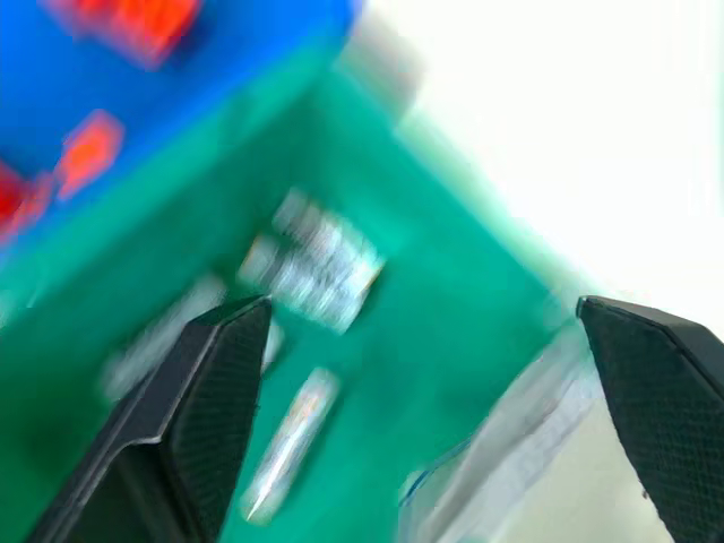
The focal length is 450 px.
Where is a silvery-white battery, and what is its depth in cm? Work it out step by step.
Position in the image: (283, 458)
Endpoints: (251, 521), (328, 371)
Span in the image = √((328 - 251)² + (521 - 371)²) = 169 px
Actual span ≈ 6.2 cm
Depth = focal length · actual span / span in the image = 450 · 6.2 / 169 = 16.5 cm
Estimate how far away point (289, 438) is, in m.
0.175
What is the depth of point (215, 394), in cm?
6.9
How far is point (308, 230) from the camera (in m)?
0.190
